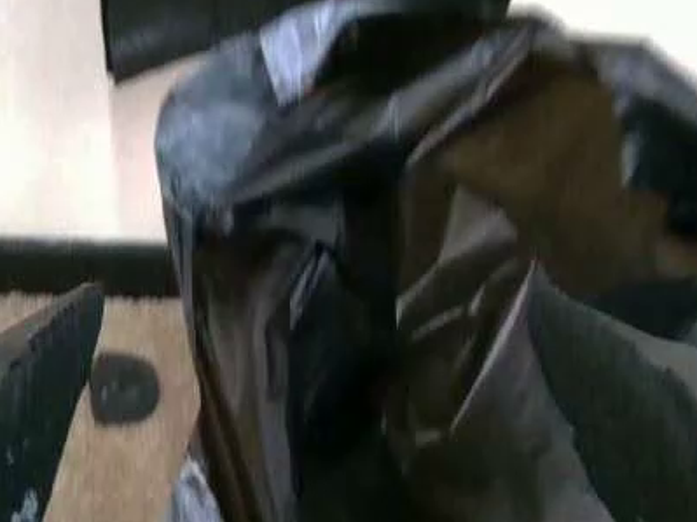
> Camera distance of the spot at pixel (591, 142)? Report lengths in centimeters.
21.9 cm.
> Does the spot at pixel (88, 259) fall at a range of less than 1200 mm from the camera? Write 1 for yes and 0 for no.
1
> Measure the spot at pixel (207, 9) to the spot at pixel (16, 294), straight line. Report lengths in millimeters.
281 mm.
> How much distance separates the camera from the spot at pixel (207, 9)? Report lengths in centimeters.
38.0 cm.
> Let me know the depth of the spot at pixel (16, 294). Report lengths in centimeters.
48.9 cm.
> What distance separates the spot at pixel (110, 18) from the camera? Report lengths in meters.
0.334 m.
